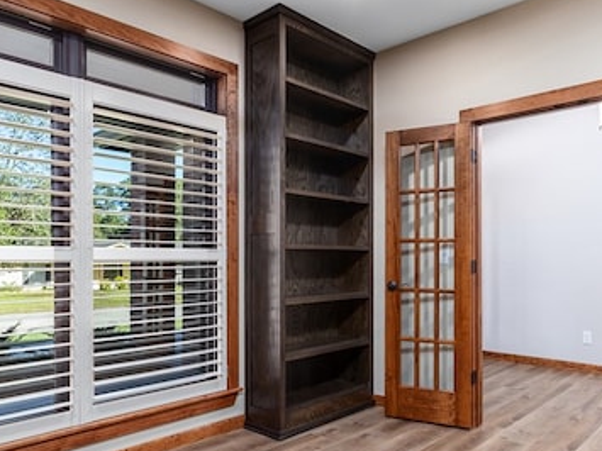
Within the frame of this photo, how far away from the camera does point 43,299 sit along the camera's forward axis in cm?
267

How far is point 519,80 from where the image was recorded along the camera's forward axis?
10.6 feet

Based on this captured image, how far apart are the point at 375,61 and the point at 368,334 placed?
2212 millimetres

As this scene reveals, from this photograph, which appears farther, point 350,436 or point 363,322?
point 363,322

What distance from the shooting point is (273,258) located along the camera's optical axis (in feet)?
11.0

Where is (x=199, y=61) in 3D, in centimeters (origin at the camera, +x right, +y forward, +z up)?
(-64, 343, 104)

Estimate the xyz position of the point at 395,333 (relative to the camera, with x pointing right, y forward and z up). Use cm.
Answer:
(73, 368, -82)

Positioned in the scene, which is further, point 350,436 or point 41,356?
point 350,436

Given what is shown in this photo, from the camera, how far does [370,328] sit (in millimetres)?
3974

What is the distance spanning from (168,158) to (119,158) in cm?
41

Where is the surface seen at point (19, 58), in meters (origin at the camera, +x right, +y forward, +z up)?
(-1.41, 2.79, 0.83)

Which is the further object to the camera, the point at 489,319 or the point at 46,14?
the point at 489,319

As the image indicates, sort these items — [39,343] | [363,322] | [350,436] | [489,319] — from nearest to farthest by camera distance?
[39,343] → [350,436] → [363,322] → [489,319]

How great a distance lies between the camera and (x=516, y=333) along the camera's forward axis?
5394mm

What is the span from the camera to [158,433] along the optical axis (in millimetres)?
3068

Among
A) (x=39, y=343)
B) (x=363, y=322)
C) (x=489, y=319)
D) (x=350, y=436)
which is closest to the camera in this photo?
(x=39, y=343)

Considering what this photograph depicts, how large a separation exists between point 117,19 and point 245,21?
914mm

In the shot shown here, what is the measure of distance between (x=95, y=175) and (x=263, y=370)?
160 centimetres

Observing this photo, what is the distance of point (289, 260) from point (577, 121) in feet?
11.5

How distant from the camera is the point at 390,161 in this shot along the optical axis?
3808 mm

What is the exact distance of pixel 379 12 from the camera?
137 inches

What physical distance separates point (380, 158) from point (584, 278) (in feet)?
8.79

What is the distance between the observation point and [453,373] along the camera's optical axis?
3.40m
